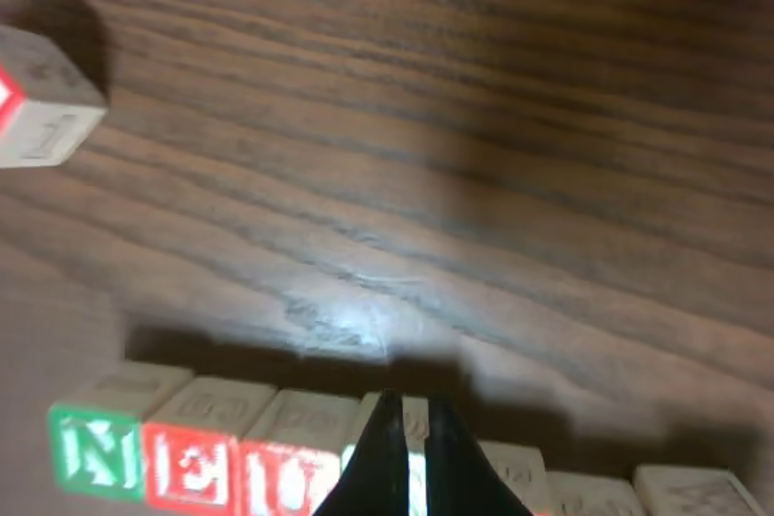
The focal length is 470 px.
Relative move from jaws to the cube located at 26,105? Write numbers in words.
ten centimetres to the left, six centimetres up, five centimetres forward

